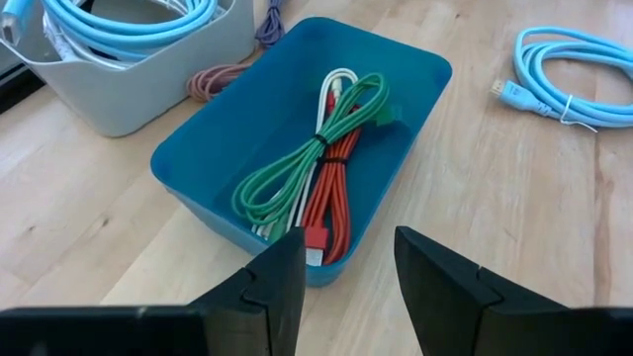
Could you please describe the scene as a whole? A blue-teal bin in the middle holds green, red and white cables, with a dark gripper visible at the bottom of the view. A pale grey bin at the upper left holds light blue and white cables, and pinkish and purple cables lie beside it. Another coiled light blue cable rests on its own at the right.
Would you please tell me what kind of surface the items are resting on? They are resting on a light-coloured wooden surface.
Where along the depth axis is the surface at x=112, y=283, counting from the camera? Judging by eye, the surface at x=112, y=283 is 0.206 m from the camera.
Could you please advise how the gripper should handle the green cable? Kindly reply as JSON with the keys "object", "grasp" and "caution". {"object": "green cable", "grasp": "Close gently around the middle of the bundle, near the dark tie.", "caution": "Lift slowly, as it lies across the red and white cables and could snag on them."}
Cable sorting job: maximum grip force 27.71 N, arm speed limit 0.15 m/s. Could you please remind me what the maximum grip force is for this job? The maximum grip force is 27.71 N.
In this picture, how far from the camera is the surface at x=520, y=249? The distance from the camera to the surface at x=520, y=249 is 0.221 m.
Is the surface at x=504, y=219 in front of the surface at x=432, y=264, as seen from the camera? No
When you look at this photo, can you tell me which of the two, the surface at x=578, y=95 or the blue bin at x=415, y=74, is positioned farther away from the camera that took it? From the camera's viewpoint, the farther of the surface at x=578, y=95 and the blue bin at x=415, y=74 is the surface at x=578, y=95.
